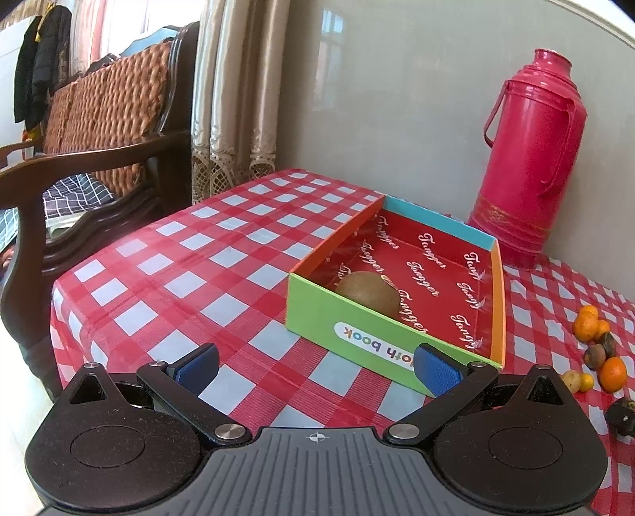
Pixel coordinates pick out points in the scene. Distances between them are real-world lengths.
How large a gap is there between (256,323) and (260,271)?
2.93 inches

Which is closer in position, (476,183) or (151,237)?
(151,237)

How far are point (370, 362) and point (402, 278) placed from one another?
0.461 feet

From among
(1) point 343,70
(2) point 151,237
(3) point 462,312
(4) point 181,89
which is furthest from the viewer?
(4) point 181,89

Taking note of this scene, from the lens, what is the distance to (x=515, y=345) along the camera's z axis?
0.255 m

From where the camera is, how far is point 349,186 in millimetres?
571

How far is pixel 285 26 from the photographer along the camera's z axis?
465 millimetres

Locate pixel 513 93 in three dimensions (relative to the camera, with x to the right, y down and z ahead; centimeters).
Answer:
(28.6, -26.5, 30.0)

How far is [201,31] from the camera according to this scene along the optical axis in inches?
18.29

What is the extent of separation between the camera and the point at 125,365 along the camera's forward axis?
0.184 metres

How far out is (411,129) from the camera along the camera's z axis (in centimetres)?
51.4

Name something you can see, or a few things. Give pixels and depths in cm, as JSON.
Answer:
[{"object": "table", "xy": [167, 254], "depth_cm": 30.4}, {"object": "tall pink thermos flask", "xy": [532, 159], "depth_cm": 30.9}, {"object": "shallow cardboard box", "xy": [357, 337], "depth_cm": 20.3}]

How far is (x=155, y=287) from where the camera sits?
0.257 metres

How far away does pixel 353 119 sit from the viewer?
55.9 centimetres

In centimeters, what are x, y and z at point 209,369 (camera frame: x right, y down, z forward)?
(-4.8, 4.2, 12.1)

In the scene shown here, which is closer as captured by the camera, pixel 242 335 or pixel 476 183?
pixel 242 335

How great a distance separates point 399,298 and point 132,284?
0.252 m

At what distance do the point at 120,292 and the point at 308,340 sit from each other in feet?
0.618
